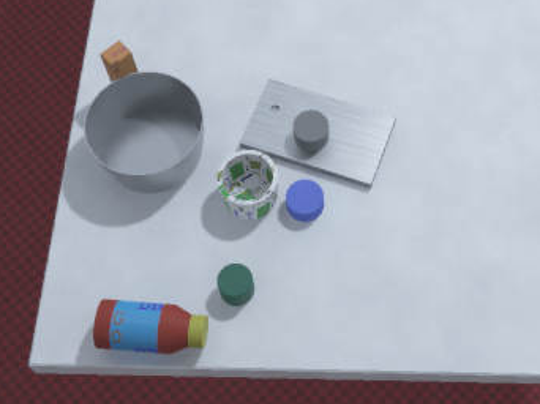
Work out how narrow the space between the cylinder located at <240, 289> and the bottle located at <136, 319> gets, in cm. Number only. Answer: 2.4
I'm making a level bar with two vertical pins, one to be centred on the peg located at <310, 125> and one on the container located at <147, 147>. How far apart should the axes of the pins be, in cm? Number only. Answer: 16.3
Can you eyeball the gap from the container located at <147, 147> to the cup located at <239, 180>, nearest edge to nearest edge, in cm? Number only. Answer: 2.8
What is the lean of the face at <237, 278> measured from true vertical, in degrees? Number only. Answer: 90
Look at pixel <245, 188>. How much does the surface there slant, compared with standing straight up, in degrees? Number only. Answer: 90
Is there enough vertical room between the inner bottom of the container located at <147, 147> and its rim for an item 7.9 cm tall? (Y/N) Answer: N.
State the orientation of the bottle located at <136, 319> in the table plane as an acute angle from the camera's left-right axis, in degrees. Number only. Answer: 7
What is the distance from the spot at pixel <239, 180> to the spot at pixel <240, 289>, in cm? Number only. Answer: 12.7
